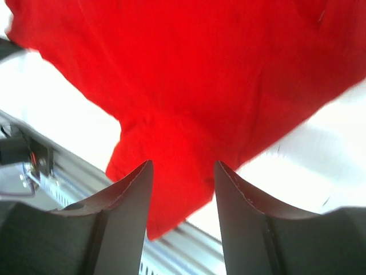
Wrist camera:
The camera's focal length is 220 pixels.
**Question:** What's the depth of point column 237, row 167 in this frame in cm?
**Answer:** around 21.3 centimetres

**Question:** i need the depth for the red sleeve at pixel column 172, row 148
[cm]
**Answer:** around 26.2 centimetres

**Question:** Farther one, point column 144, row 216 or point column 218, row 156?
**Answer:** point column 218, row 156

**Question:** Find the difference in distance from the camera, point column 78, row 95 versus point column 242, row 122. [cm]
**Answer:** around 16.4 centimetres

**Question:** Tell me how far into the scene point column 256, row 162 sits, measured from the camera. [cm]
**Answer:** around 21.1 centimetres

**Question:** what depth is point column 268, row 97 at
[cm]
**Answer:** around 19.0 centimetres

